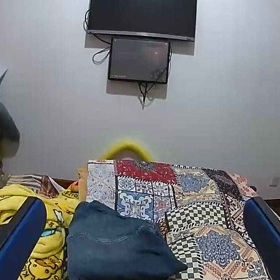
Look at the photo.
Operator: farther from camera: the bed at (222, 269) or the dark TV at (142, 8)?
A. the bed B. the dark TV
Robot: B
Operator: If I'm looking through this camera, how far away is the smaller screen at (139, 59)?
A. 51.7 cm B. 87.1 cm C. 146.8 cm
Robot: C
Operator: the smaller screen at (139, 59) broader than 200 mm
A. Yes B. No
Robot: A
